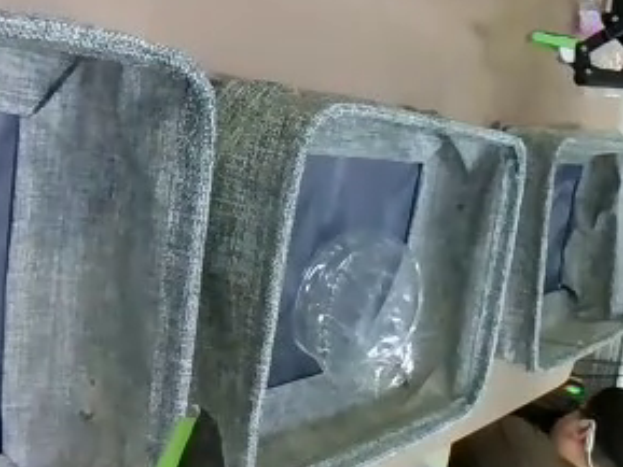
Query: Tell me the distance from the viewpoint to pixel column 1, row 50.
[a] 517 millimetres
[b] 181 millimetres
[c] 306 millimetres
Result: [c]
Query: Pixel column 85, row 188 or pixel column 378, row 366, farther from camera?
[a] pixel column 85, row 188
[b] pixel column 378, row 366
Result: [b]
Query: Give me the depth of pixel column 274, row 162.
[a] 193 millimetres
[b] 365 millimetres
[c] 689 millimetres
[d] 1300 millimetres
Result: [b]
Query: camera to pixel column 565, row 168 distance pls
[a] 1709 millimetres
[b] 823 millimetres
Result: [b]
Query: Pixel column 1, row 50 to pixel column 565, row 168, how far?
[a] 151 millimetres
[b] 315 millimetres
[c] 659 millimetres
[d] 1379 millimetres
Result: [c]
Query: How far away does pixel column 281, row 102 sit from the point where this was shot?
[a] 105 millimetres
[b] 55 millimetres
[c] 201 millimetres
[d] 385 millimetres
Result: [d]
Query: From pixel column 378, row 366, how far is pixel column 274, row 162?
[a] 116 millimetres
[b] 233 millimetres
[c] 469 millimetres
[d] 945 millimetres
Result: [b]
